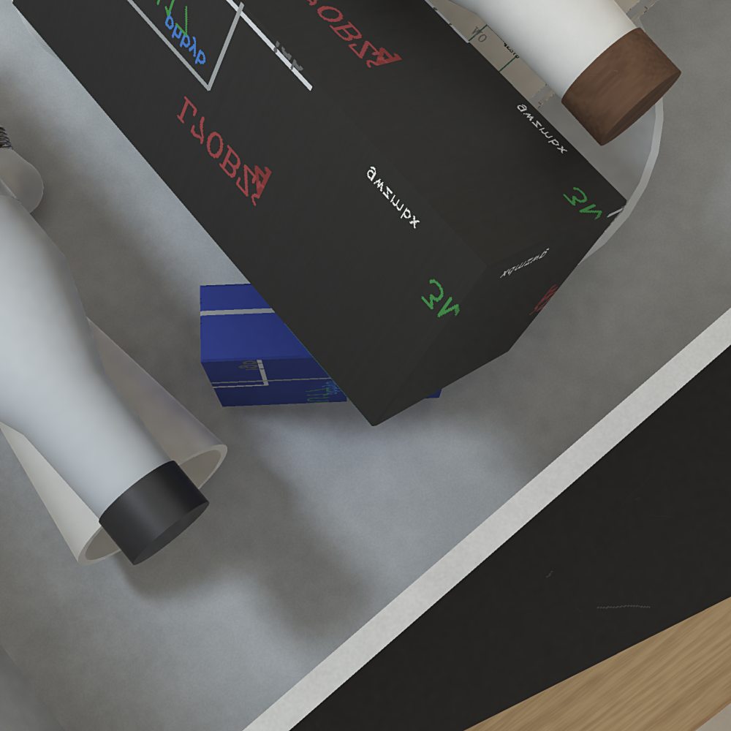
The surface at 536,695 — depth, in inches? 17.0 inches
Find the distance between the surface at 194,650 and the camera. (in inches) 17.0 inches
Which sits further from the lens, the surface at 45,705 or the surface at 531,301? The surface at 45,705
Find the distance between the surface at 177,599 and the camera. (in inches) 17.2 inches
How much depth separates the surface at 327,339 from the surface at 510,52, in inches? 2.9 inches
